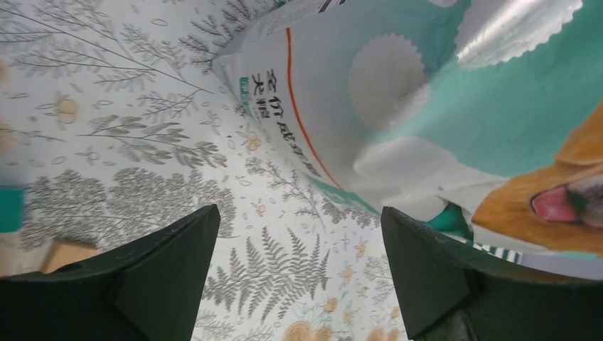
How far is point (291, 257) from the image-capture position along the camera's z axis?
1.088 ft

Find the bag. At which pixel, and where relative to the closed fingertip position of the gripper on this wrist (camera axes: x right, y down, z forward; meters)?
(427, 92), offset (0.054, -0.053, -0.021)

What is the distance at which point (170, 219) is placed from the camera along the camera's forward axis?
0.254 m

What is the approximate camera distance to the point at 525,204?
0.499 ft

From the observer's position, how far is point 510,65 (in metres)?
0.110

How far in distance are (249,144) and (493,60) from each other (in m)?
0.219

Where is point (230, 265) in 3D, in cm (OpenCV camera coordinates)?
(-6.9, 8.7, 28.9)

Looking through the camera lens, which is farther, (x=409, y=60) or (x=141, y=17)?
(x=141, y=17)

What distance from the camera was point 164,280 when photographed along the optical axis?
93 mm

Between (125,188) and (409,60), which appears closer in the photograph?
(409,60)

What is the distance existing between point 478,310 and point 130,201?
24.1cm

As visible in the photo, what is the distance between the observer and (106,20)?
0.218 m

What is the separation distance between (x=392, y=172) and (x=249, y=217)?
0.172 m

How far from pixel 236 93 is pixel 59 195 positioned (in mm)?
147

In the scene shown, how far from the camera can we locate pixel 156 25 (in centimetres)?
23.8

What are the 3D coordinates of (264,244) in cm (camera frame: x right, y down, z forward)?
(-3.9, 7.2, 31.0)

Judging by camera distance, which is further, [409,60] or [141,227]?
[141,227]

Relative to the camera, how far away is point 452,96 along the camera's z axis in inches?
4.96
